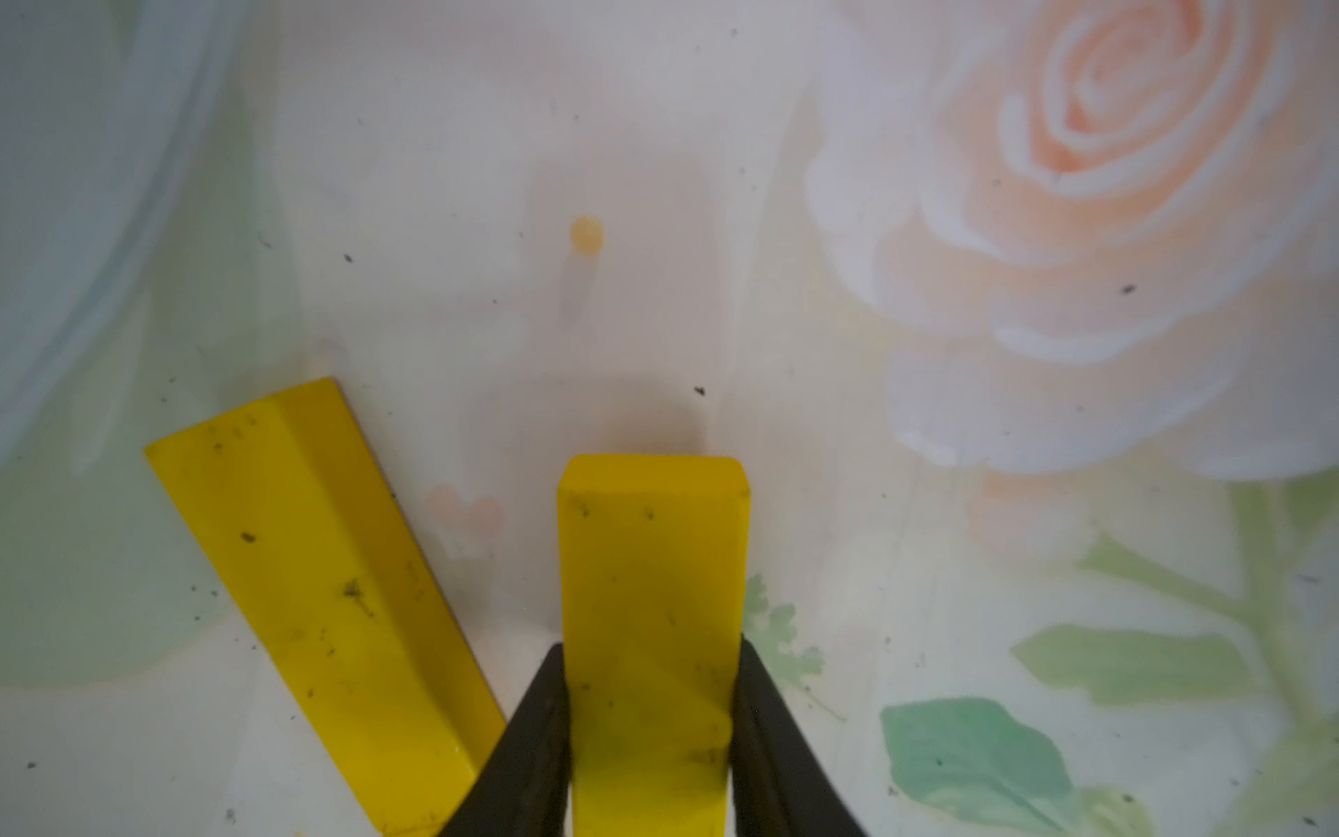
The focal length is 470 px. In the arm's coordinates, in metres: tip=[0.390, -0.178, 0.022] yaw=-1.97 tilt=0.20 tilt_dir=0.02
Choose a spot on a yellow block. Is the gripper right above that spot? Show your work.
Yellow block: at (272, 478)
Where the gripper would land: (655, 670)
Error right in the image ≈ -0.068 m
Error up in the image ≈ 0.041 m
Image right, in the arm's axes = (cos(yaw), sin(yaw)) = (cos(-1.97), sin(-1.97)) = (-0.389, -0.921)
Image up, in the arm's axes = (-sin(yaw), cos(yaw)) = (0.921, -0.389)
Move = error right * image right + error up * image up = -0.068 * (-0.389, -0.921) + 0.041 * (0.921, -0.389) = (0.064, 0.047) m
Target = tip + move = (0.390, -0.178) + (0.064, 0.047) = (0.454, -0.131) m
Distance to move = sqrt(0.064^2 + 0.047^2) = 0.079 m
Lined up (within 0.02 m)? 0.079 >= 0.02, so no
